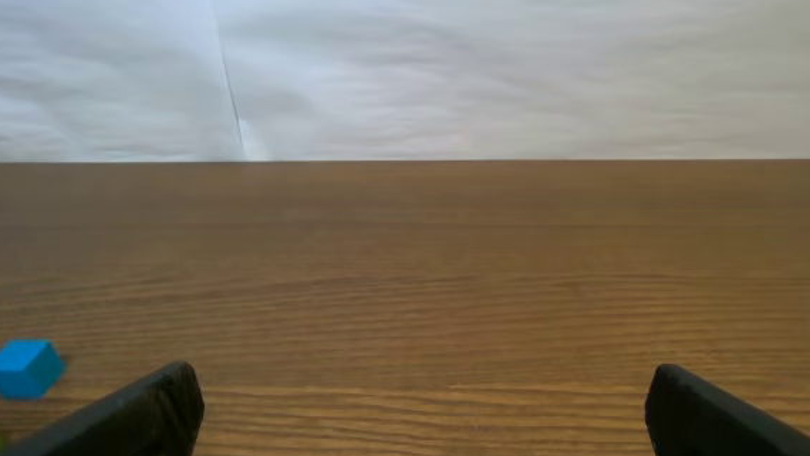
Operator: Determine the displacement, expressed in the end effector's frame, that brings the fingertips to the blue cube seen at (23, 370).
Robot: left: 256 millimeters; down: 136 millimeters; forward: 143 millimeters
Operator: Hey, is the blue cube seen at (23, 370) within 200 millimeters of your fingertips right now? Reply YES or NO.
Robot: NO
